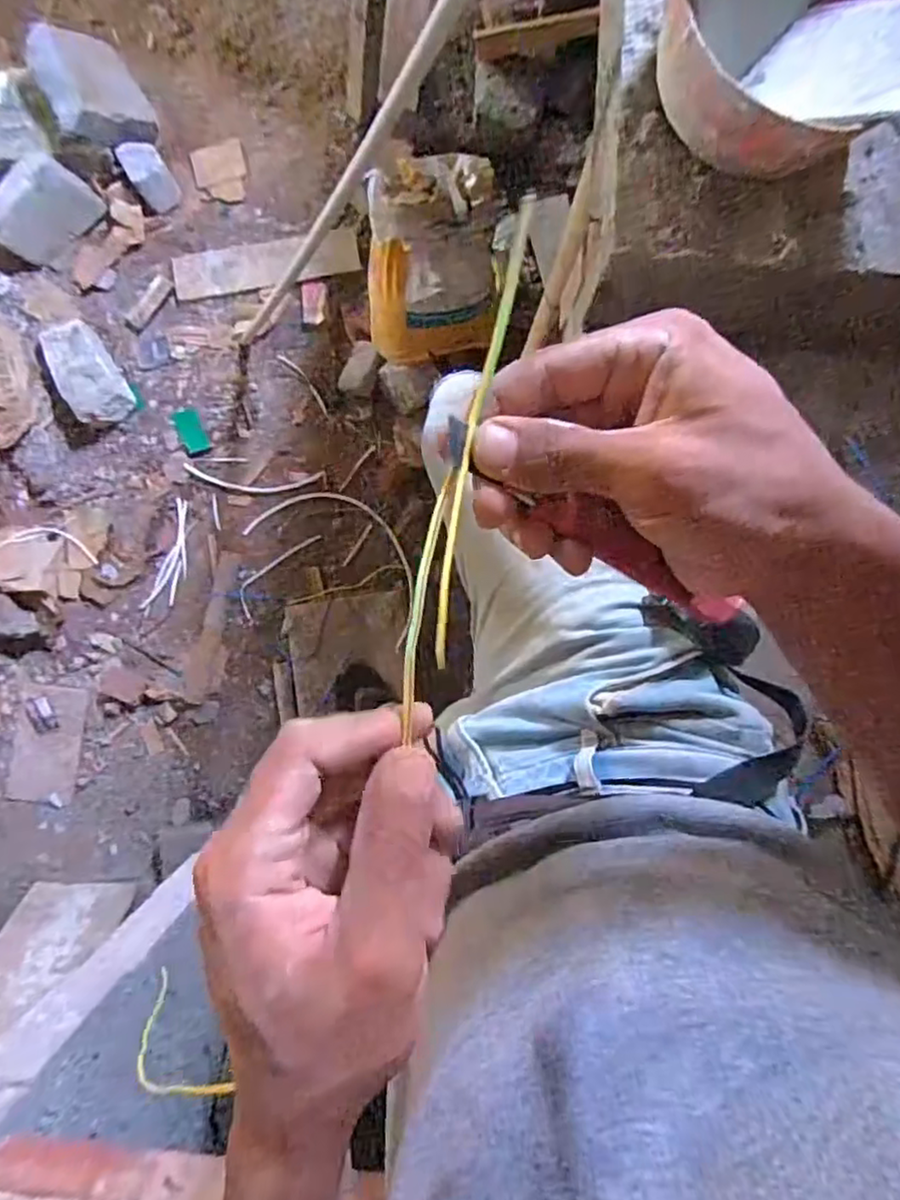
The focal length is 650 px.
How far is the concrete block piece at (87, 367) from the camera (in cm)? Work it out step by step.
Endpoints: (52, 324), (117, 424)
Real size ≈ 24.6 cm
Size in pixels = √((117 − 52)² + (424 − 324)²) = 119 px
Distance from the camera = focal length × real size ÷ size in pixels = 650 × 24.6 ÷ 119 = 134.4 cm
